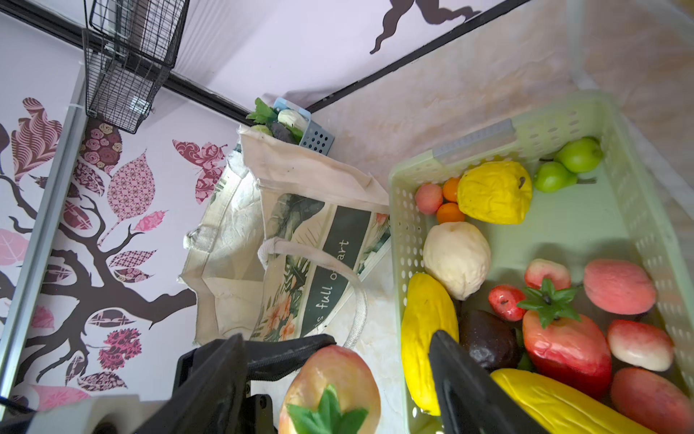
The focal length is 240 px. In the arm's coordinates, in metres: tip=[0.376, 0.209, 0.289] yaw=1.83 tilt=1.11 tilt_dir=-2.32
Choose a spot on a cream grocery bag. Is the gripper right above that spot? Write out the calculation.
Cream grocery bag: at (300, 232)
Where the gripper would land: (499, 325)
Gap right in the image ≈ -0.163 m
Gap up in the image ≈ 0.098 m
Image right, in the arm's axes = (cos(yaw), sin(yaw)) = (cos(1.83), sin(1.83)) = (-0.256, 0.967)
Image up, in the arm's axes = (-sin(yaw), cos(yaw)) = (-0.967, -0.256)
Move = gap right · image right + gap up · image up = -0.163 · (-0.256, 0.967) + 0.098 · (-0.967, -0.256) = (-0.053, -0.183) m
Target = tip + move = (0.376, 0.209) + (-0.053, -0.183) = (0.323, 0.026) m
Distance to move = √((-0.053)² + (-0.183)²) = 0.191 m
Lined up (within 0.02 m)? 0.191 ≥ 0.02, so no
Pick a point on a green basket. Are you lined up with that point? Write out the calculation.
Green basket: at (409, 225)
Where the gripper would land: (499, 325)
Gap right in the image ≈ -0.080 m
Gap up in the image ≈ 0.114 m
Image right, in the arm's axes = (cos(yaw), sin(yaw)) = (cos(1.83), sin(1.83)) = (-0.256, 0.967)
Image up, in the arm's axes = (-sin(yaw), cos(yaw)) = (-0.967, -0.256)
Move = gap right · image right + gap up · image up = -0.080 · (-0.256, 0.967) + 0.114 · (-0.967, -0.256) = (-0.090, -0.107) m
Target = tip + move = (0.376, 0.209) + (-0.090, -0.107) = (0.286, 0.102) m
Distance to move = √((-0.090)² + (-0.107)²) = 0.140 m
Lined up (within 0.02 m)? 0.140 ≥ 0.02, so no
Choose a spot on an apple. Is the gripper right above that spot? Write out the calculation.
Apple: at (334, 379)
Where the gripper would land: (499, 325)
Gap right in the image ≈ -0.030 m
Gap up in the image ≈ -0.018 m
Image right, in the arm's axes = (cos(yaw), sin(yaw)) = (cos(1.83), sin(1.83)) = (-0.256, 0.967)
Image up, in the arm's axes = (-sin(yaw), cos(yaw)) = (-0.967, -0.256)
Move = gap right · image right + gap up · image up = -0.030 · (-0.256, 0.967) + (-0.018) · (-0.967, -0.256) = (0.025, -0.024) m
Target = tip + move = (0.376, 0.209) + (0.025, -0.024) = (0.401, 0.185) m
Distance to move = √(0.025² + (-0.024)²) = 0.035 m
Lined up (within 0.02 m)? 0.035 ≥ 0.02, so no
